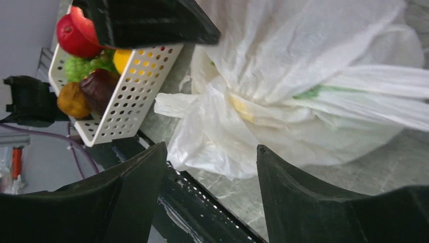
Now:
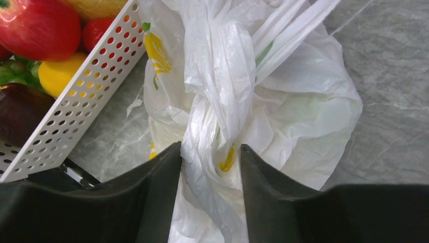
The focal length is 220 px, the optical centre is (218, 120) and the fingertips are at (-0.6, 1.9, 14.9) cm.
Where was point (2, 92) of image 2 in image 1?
[91, 75]
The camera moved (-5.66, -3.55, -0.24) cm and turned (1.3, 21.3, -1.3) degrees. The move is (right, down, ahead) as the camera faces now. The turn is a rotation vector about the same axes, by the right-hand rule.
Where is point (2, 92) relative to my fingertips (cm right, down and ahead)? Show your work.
Match in image 1: (91, 75)
Lens distortion: small
With the camera's turn undone = (91, 75) rotated by (-1.3, -21.3, 1.3) degrees = (-53, 59)
Parallax in x = -53 - 2 = -55 px
Pixels from centre = -53 - 218 = -271 px
Depth = (focal length * move right - pixels from centre * move ahead) / parallax = (220 * (-5.66) - (-271) * (-0.24)) / (-55) = (-1245.2 - 65.04) / (-55) = -1310.24 / (-55) = 23.8 cm
Right of the camera ≈ -23.6 cm
Down from the camera ≈ -3.1 cm
From the fingertips = (right, down, depth) - fingertips = (-23.6, -3.1, 23.8) - (-0.6, 1.9, 14.9) = (-23.0, -5.0, 8.9) cm
Between the fingers? no
